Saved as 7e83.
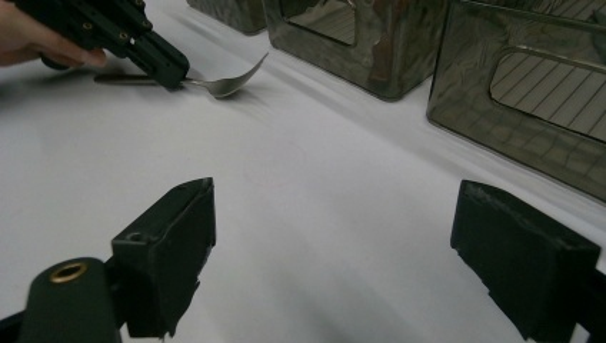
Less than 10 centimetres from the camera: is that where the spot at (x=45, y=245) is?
No.
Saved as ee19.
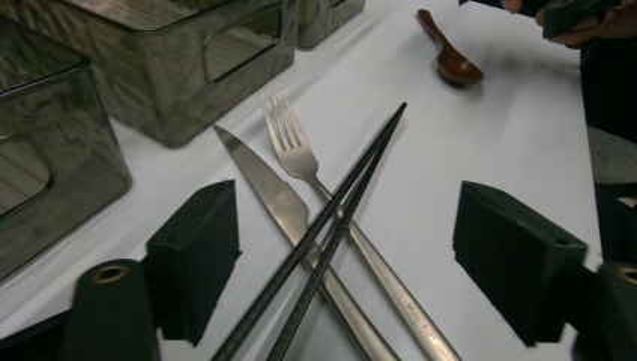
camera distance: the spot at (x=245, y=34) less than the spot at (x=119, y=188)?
No.
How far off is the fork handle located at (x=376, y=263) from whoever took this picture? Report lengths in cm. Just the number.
17.4
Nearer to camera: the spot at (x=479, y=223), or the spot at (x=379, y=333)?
spot at (x=479, y=223)
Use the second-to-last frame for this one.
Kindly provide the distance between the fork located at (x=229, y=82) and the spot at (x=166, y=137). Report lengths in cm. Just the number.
6.8
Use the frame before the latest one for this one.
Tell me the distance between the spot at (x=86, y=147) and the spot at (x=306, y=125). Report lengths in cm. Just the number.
16.3
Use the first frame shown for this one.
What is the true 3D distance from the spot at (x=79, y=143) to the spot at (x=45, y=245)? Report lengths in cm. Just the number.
8.9
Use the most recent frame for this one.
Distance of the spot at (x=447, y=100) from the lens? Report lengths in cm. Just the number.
29.6
